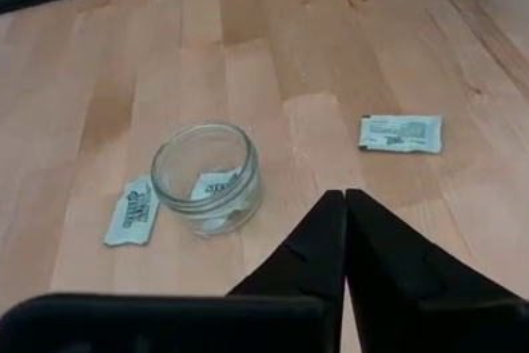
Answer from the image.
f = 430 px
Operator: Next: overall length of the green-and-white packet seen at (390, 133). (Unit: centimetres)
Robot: 6.0 centimeters
